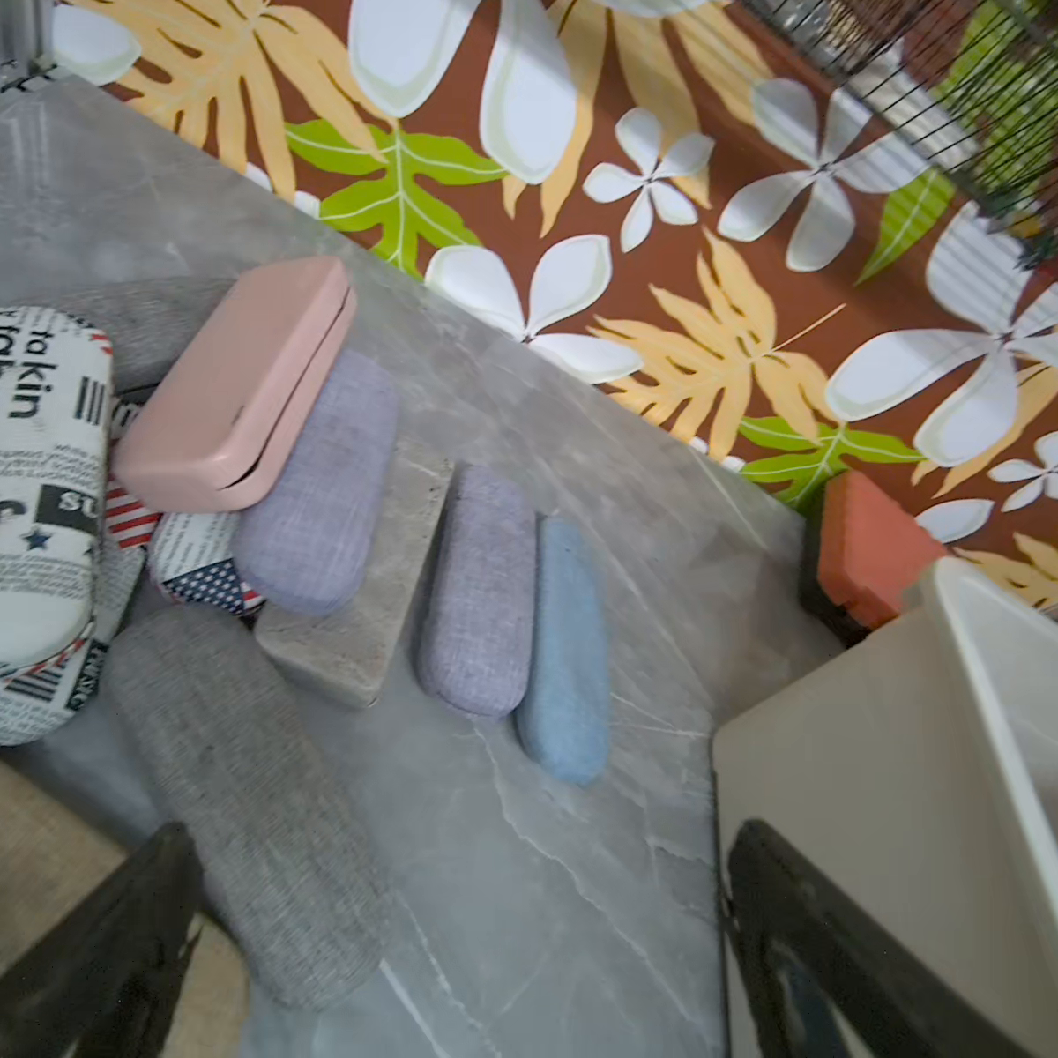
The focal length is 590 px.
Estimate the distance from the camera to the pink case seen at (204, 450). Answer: 24.9cm
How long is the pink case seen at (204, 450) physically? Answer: 15.8cm
